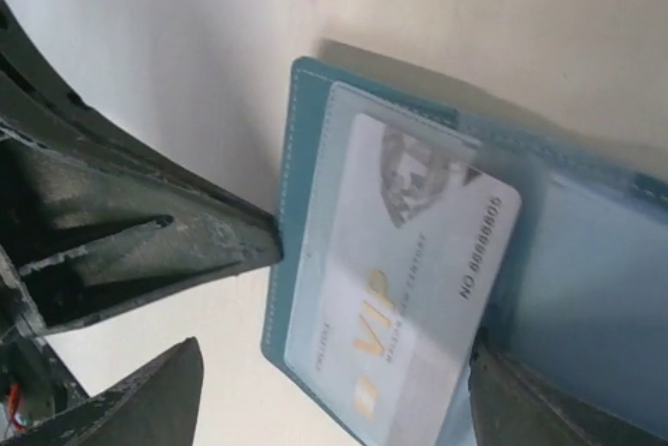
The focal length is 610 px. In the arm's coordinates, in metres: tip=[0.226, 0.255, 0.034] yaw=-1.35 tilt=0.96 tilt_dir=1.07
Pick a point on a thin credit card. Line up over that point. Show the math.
Thin credit card: pixel (400, 256)
Going straight down, the gripper lands at: (393, 331)
Gap right in the image ~ 0.001 m
Gap up in the image ~ 0.021 m
Image right, in the arm's axes = (cos(yaw), sin(yaw)) = (cos(-1.35), sin(-1.35)) = (0.219, -0.976)
Image up, in the arm's axes = (-sin(yaw), cos(yaw)) = (0.976, 0.219)
Move = gap right * image right + gap up * image up = 0.001 * (0.219, -0.976) + 0.021 * (0.976, 0.219) = (0.021, 0.004) m
Goal = tip + move = (0.226, 0.255) + (0.021, 0.004) = (0.247, 0.259) m
Distance to move = sqrt(0.021**2 + 0.004**2) = 0.021 m
Lined up to begin with (within 0.02 m)? 0.021 >= 0.02, so no
